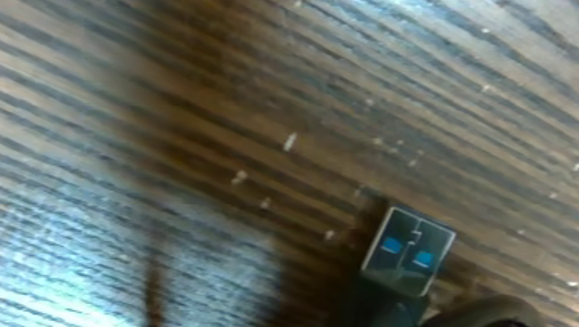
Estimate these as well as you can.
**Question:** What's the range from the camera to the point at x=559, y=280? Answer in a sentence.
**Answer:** The camera sees the point at x=559, y=280 at a depth of 101 millimetres.

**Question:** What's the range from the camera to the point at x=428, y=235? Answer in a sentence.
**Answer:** The camera sees the point at x=428, y=235 at a depth of 94 millimetres.

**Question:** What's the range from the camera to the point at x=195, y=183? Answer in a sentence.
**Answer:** The camera sees the point at x=195, y=183 at a depth of 88 millimetres.

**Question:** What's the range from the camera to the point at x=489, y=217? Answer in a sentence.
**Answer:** The camera sees the point at x=489, y=217 at a depth of 95 millimetres.

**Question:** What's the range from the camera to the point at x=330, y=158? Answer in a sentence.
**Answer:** The camera sees the point at x=330, y=158 at a depth of 88 millimetres.

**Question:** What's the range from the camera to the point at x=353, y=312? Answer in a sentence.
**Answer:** The camera sees the point at x=353, y=312 at a depth of 97 millimetres.

